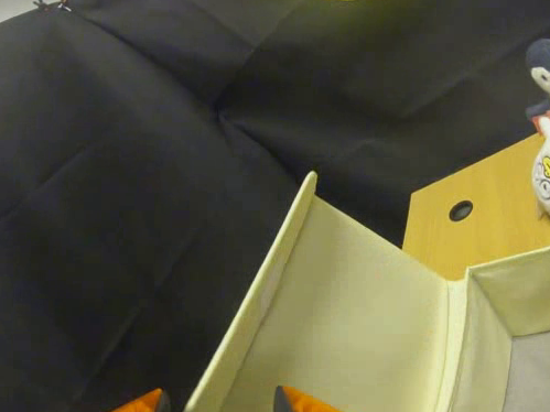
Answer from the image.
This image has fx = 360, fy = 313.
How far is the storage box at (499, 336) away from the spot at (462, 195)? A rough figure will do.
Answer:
47 centimetres
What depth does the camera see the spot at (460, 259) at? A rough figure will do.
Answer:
59 centimetres
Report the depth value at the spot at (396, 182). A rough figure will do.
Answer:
93 centimetres
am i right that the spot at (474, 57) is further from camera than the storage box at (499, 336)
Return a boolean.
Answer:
true
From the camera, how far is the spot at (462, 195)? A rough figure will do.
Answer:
71 centimetres
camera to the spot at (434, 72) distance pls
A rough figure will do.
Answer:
69 centimetres
